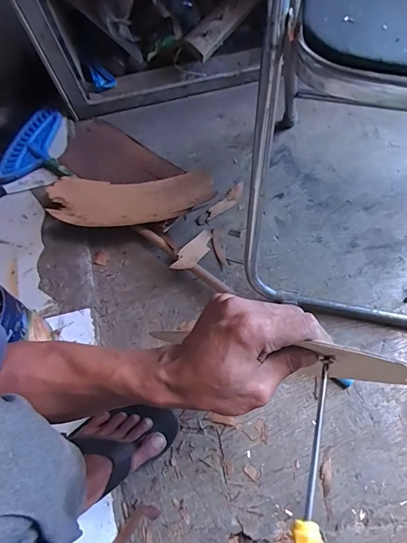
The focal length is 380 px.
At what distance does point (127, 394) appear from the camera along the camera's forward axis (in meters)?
0.311

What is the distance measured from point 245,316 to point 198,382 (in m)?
0.060

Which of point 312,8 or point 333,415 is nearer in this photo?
point 312,8

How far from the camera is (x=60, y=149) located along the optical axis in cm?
90.4

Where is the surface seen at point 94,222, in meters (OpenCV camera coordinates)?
(-0.201, -0.088, 0.744)

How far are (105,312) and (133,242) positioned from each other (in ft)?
0.494

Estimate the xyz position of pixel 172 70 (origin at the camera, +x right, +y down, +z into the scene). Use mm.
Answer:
(-69, -465, 936)

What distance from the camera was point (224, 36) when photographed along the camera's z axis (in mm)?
891

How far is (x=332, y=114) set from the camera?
0.861m

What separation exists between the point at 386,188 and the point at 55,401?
0.730 meters

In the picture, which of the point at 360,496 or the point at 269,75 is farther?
the point at 360,496

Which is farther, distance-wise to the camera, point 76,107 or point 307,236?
point 76,107

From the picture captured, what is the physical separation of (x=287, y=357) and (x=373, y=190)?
607mm

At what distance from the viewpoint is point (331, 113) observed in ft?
2.832

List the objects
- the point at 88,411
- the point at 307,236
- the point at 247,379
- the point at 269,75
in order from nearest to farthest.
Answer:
the point at 247,379 < the point at 88,411 < the point at 269,75 < the point at 307,236

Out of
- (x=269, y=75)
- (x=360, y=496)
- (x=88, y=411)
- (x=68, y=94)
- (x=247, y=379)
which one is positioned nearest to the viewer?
(x=247, y=379)

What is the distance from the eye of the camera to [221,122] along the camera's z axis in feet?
2.949

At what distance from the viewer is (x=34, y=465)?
0.775 feet

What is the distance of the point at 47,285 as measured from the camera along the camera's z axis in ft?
2.442

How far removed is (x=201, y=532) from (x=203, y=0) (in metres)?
1.117

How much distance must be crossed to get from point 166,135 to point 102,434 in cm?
63.1

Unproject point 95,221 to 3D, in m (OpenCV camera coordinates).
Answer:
(-0.200, -0.092, 0.748)

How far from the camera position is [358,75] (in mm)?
340
